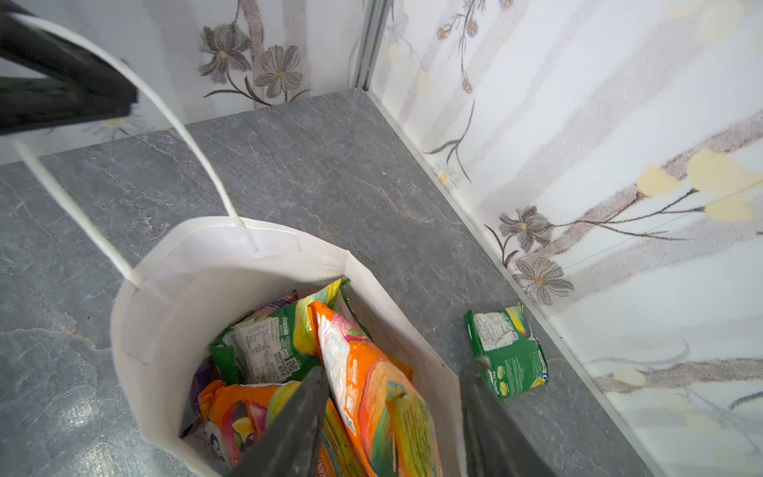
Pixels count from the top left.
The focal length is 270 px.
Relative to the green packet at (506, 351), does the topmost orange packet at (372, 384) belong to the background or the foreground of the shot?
the foreground

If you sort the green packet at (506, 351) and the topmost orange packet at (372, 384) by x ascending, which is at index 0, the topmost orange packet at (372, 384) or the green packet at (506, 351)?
the topmost orange packet

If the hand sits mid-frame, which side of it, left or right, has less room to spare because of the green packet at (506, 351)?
right

